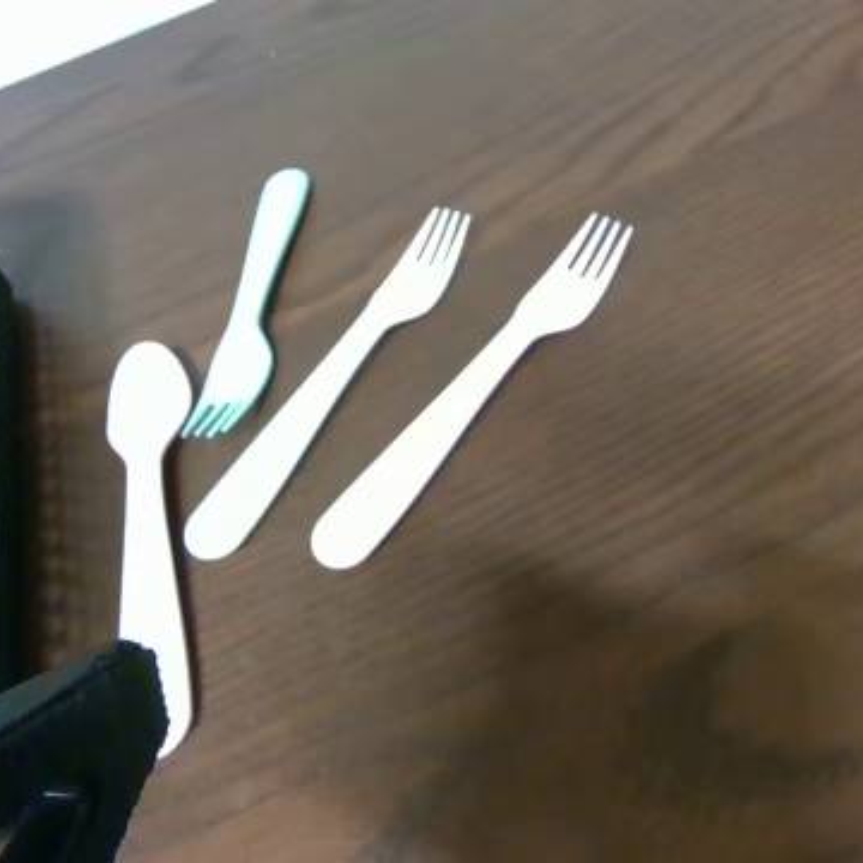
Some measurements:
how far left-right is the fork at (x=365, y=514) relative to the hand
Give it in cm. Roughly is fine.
left: 5
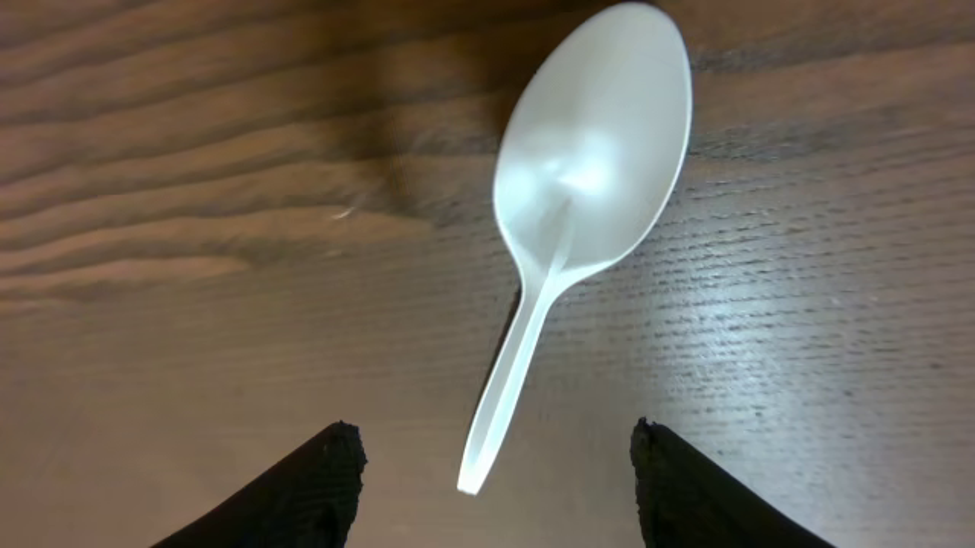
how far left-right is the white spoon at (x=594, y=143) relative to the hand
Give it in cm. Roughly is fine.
right: 2
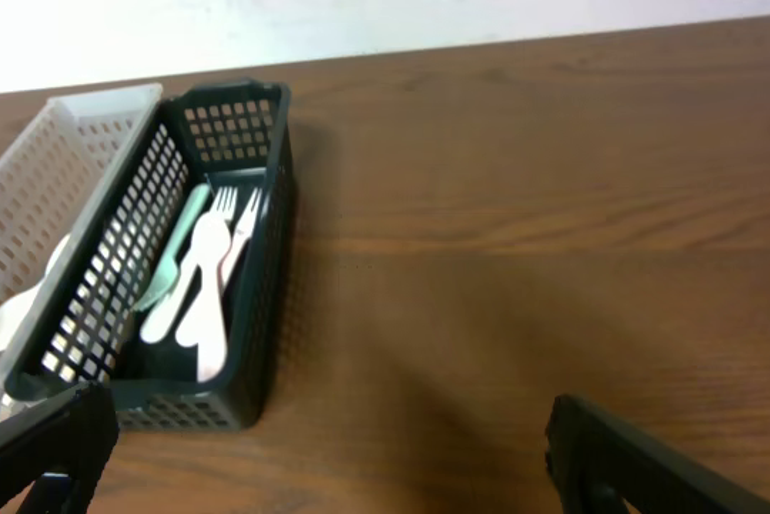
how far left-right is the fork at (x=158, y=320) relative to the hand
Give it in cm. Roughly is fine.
left: 13
